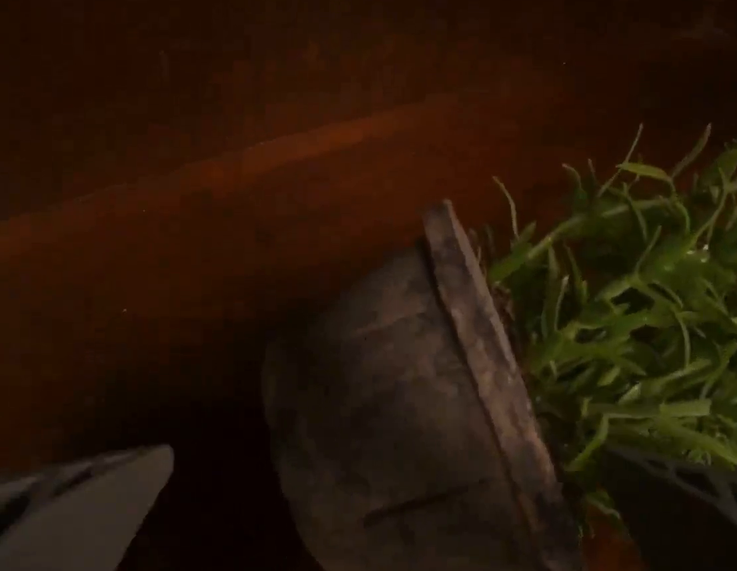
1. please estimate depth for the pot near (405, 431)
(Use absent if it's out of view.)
111 mm
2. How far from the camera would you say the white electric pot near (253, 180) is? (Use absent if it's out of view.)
absent
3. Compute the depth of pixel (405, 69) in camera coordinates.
325 mm
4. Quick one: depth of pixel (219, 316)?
241 mm
